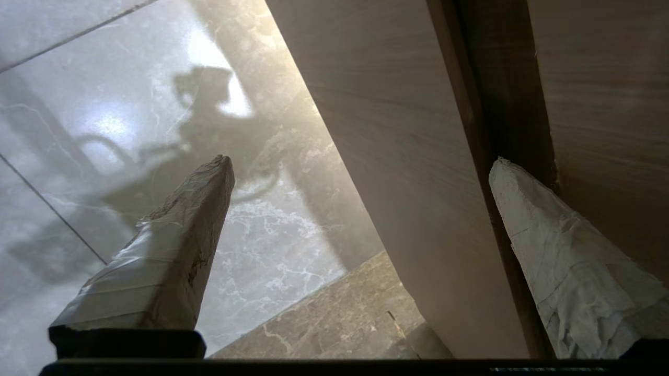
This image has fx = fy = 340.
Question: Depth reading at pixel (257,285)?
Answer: ~672 millimeters

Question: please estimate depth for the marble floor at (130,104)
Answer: ~515 millimeters

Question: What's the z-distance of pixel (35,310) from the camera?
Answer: ~564 millimeters

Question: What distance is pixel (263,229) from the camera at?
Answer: ~639 millimeters

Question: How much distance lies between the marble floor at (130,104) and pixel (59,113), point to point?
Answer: ~96 millimeters

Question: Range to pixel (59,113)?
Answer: ~491 millimeters

